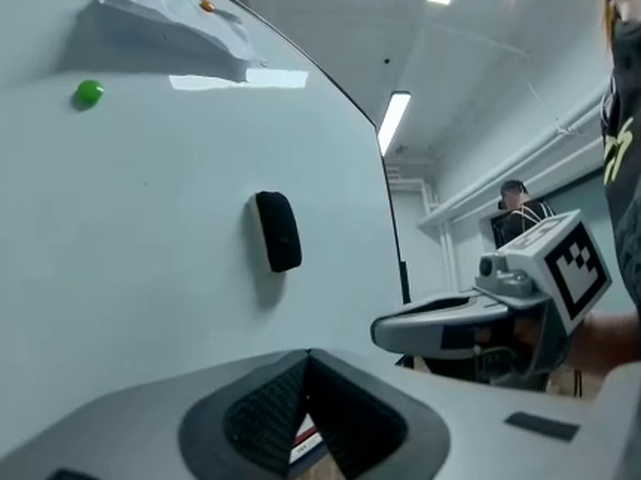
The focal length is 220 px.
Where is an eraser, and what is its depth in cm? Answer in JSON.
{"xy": [278, 229], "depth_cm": 28.7}
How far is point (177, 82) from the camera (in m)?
0.242
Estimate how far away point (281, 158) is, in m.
0.367
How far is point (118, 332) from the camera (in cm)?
16.2
